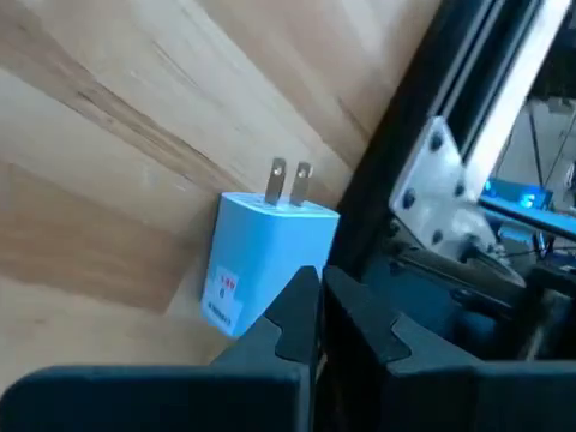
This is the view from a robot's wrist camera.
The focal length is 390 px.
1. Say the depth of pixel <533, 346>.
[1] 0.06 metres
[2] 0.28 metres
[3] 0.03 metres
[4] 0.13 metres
[4]
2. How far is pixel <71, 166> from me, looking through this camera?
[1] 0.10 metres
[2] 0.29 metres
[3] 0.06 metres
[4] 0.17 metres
[1]
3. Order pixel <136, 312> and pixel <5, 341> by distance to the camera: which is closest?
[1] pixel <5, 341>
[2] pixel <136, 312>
[1]
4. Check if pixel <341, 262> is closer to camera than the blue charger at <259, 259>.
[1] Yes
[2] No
[2]
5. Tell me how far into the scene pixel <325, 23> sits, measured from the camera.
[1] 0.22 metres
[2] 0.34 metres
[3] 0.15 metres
[3]
